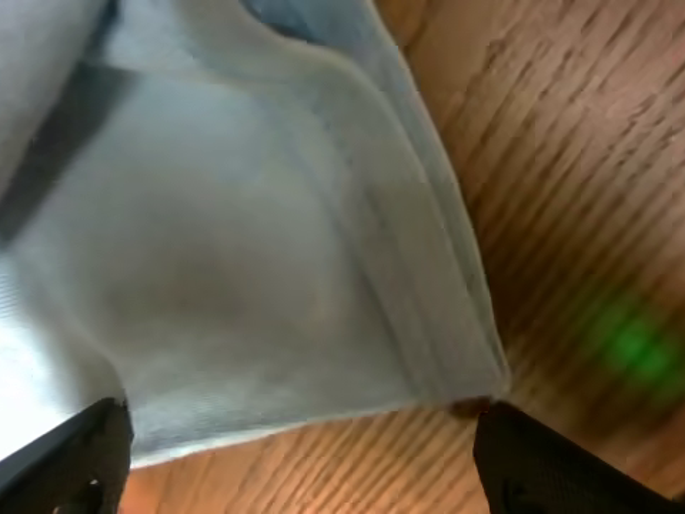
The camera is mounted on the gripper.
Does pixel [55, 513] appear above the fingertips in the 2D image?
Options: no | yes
no
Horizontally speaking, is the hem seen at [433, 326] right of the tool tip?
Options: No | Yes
Yes
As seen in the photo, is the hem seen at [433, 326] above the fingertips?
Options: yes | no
yes
